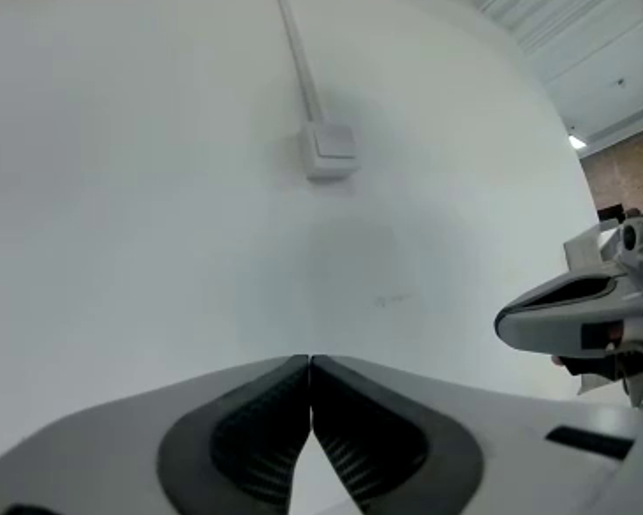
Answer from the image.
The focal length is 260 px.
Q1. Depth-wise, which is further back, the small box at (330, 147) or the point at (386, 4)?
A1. the point at (386, 4)

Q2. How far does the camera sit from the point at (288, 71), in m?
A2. around 0.437 m

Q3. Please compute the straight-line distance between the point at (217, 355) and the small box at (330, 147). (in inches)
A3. around 13.4 in

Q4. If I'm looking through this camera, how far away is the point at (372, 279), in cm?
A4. around 44.0 cm

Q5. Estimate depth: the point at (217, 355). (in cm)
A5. around 32.1 cm

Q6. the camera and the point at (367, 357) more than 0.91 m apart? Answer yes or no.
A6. no

